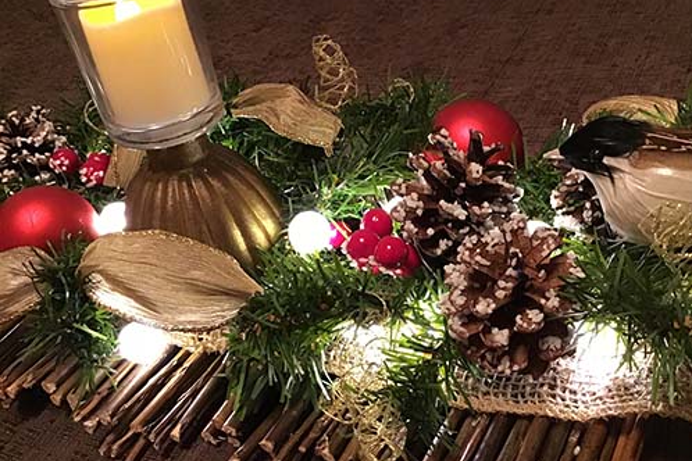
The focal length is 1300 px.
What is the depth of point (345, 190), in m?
0.620
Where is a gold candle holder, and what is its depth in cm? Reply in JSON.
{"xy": [163, 103], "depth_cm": 55.9}
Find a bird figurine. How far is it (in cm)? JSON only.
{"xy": [684, 171], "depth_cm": 51.2}
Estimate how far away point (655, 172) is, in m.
0.516
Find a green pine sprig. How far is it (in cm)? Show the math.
Location: (68, 314)
Edge pixels: (50, 254), (91, 385)
Span in the image = √((91 − 50)² + (385 − 254)²) = 137 px
True span ≈ 6.1 cm
Depth = focal length × true span / span in the image = 1300 × 6.1 / 137 = 57.9 cm
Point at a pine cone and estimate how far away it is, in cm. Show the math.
Location: (510, 297)
Edge pixels: (510, 218), (510, 371)
Span in the image = 371 − 218 = 153 px
True span ≈ 6.0 cm
Depth = focal length × true span / span in the image = 1300 × 6.0 / 153 = 51.0 cm
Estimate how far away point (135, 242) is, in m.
0.560
